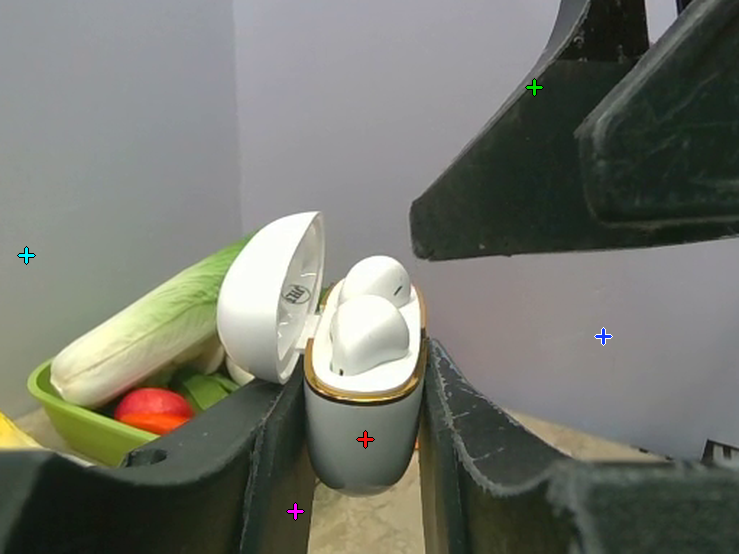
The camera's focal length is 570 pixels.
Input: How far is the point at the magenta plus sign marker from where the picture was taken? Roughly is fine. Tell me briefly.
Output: The point at the magenta plus sign marker sits about 10cm away.
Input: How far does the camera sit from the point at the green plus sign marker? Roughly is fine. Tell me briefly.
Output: 14cm, roughly.
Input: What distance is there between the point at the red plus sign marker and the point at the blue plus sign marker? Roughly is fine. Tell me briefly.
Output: Around 67cm, point to point.
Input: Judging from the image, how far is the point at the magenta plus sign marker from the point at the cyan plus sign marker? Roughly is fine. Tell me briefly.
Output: About 68cm, straight-line.
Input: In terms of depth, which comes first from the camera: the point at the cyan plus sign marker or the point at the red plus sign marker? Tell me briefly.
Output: I'd say the point at the red plus sign marker.
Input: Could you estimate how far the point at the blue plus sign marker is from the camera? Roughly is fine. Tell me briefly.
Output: I'd say 69cm.
